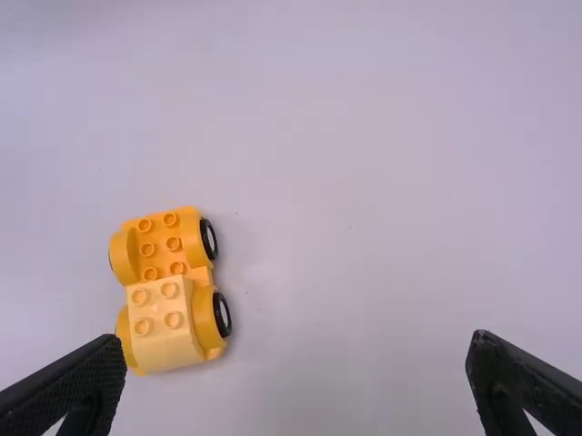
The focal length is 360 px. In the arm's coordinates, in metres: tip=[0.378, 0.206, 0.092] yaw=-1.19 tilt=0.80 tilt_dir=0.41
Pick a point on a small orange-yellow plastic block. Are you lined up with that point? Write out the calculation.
Small orange-yellow plastic block: at (165, 341)
Going straight down, the gripper lands at: (301, 351)
Error right in the image: about -0.070 m
Error up in the image: about 0.005 m
Image right, in the arm's axes = (cos(yaw), sin(yaw)) = (cos(-1.19), sin(-1.19)) = (0.372, -0.928)
Image up, in the arm's axes = (-sin(yaw), cos(yaw)) = (0.928, 0.372)
Move = error right * image right + error up * image up = -0.070 * (0.372, -0.928) + 0.005 * (0.928, 0.372) = (-0.021, 0.067) m
New position = tip + move = (0.378, 0.206) + (-0.021, 0.067) = (0.357, 0.273) m
Distance to move = sqrt((-0.021)^2 + 0.067^2) = 0.070 m
Lined up (within 0.02 m)? 0.070 >= 0.02, so no
